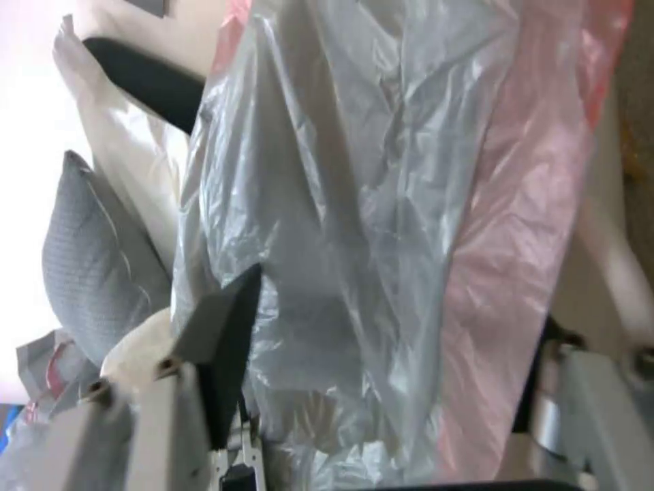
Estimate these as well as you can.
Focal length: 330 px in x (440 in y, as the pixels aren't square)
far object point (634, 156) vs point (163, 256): point (163, 256)
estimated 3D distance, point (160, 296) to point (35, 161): 38.5 cm
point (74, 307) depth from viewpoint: 60.1 cm
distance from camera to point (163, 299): 62.3 cm
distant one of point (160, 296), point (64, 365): point (64, 365)
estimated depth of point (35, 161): 70.6 cm
